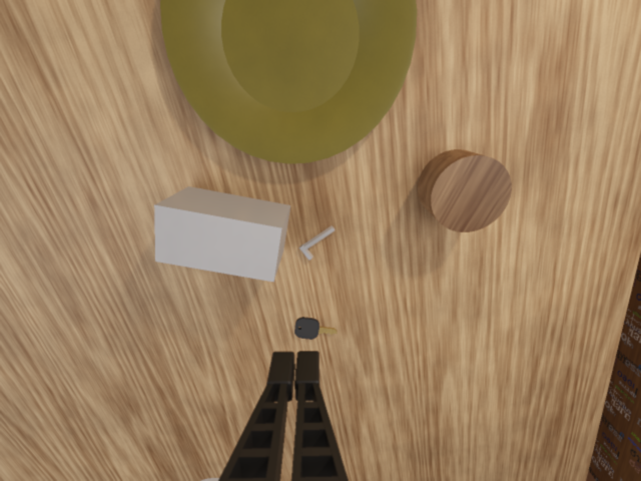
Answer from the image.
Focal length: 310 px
### When you look at this photo, can you tell me which of the two, the hex key @ x=314, y=242 or the cylinder @ x=465, y=189, is positioned farther away from the camera that took it?
the hex key

### When you look at this photo, can you tell me which of the two, the block @ x=221, y=232 or pixel x=23, y=205, is positioned farther away from the camera that took it?
pixel x=23, y=205

### When you look at this photo, can you tell me which of the two, pixel x=526, y=475 or the plate @ x=289, y=69, is positioned farther away from the camera that took it?
pixel x=526, y=475

